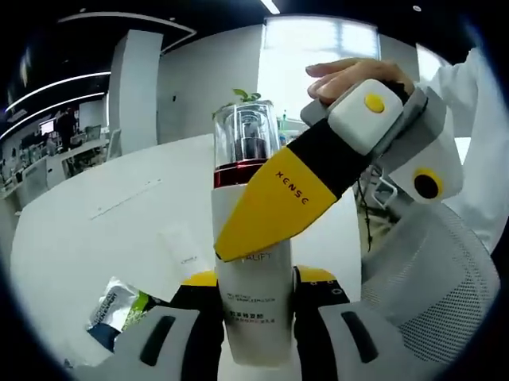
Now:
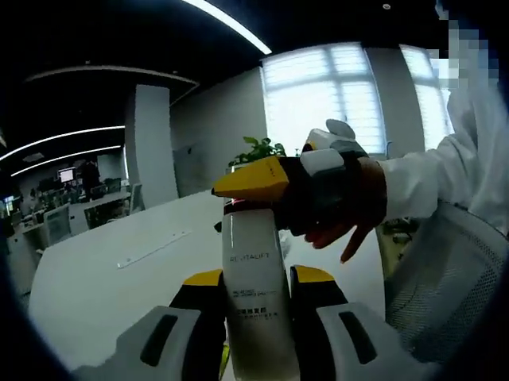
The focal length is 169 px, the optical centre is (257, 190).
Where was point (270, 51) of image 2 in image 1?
[278, 11]
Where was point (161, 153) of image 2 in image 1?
[145, 99]
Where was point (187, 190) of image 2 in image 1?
[167, 137]
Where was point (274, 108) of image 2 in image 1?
[269, 66]
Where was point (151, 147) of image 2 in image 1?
[135, 93]
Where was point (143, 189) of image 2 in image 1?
[122, 135]
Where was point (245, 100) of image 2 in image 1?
[240, 54]
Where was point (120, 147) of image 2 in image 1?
[104, 93]
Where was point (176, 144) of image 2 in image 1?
[162, 92]
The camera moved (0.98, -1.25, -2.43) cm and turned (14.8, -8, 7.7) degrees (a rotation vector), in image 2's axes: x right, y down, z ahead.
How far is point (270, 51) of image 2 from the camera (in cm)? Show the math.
In image 1: (278, 11)
Lens distortion: too large to triangulate
Depth by eye ≈ 187.0 cm
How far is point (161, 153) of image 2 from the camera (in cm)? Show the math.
In image 1: (145, 99)
Lens distortion: too large to triangulate
Depth by eye ≈ 258.9 cm
